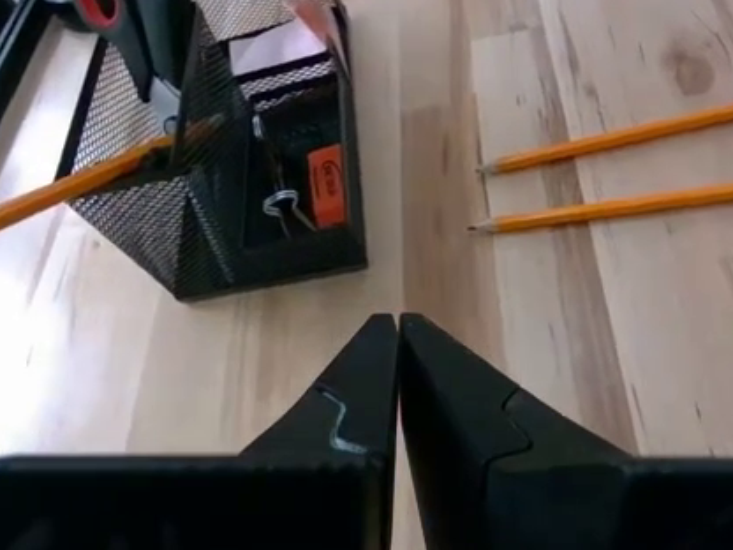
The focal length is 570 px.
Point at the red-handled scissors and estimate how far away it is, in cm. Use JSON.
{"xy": [141, 20], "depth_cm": 25.6}
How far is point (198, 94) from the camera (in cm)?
25.6
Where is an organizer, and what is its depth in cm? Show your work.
Pixel: (180, 215)
Endpoints: (193, 30), (242, 289)
Size in the image = sqrt((242 - 193)**2 + (289 - 30)**2) = 264 px
Physical size ~ 12.7 cm
Depth = focal length * physical size / size in the image = 570 * 12.7 / 264 = 27.4 cm
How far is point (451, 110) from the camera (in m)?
0.33
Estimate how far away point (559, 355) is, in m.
0.24
